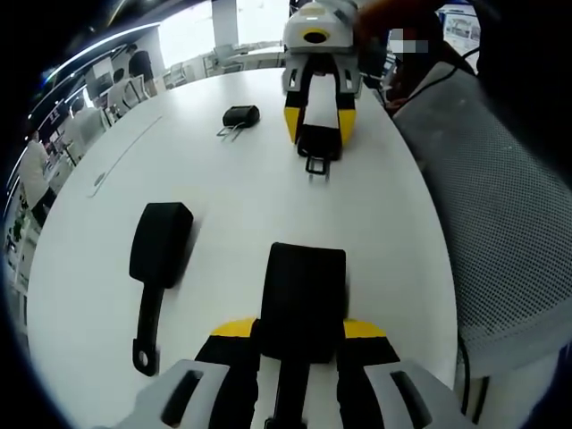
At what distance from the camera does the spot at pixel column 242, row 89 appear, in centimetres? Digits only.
39.3
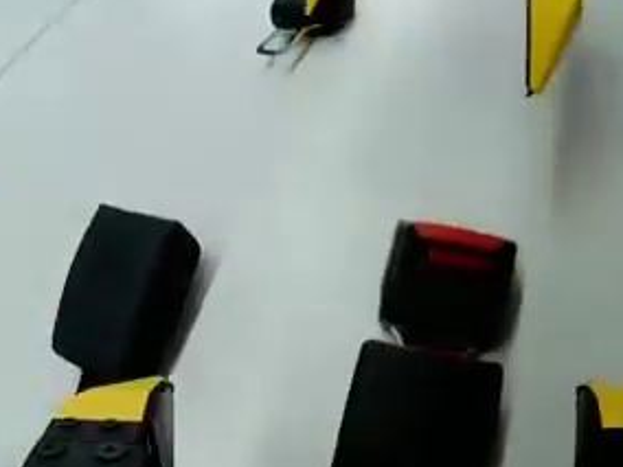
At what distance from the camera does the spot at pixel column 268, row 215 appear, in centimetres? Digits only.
22.4
